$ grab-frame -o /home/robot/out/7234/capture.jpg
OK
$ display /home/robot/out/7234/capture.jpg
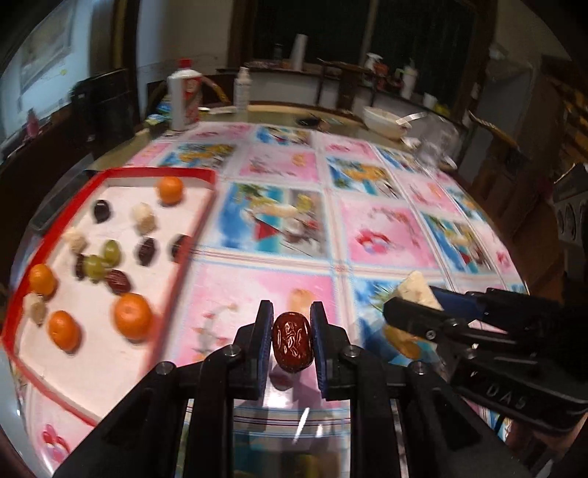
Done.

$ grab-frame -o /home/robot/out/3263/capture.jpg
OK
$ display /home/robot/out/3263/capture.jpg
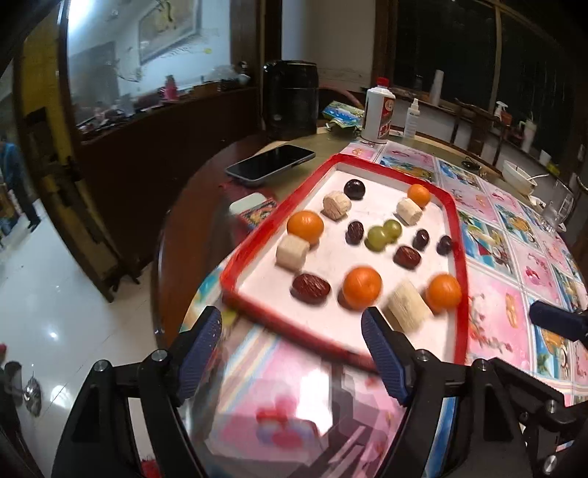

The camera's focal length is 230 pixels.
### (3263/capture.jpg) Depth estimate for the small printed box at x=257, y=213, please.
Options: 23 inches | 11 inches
11 inches

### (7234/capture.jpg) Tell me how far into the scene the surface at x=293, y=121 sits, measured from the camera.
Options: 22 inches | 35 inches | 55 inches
22 inches

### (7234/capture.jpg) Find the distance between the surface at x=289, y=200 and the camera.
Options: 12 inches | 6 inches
12 inches

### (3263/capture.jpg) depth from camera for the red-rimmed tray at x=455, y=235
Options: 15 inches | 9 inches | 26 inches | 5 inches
9 inches

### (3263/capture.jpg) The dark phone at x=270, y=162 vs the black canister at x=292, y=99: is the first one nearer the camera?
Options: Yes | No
Yes

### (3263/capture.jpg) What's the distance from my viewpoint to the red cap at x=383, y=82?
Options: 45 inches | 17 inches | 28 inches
17 inches

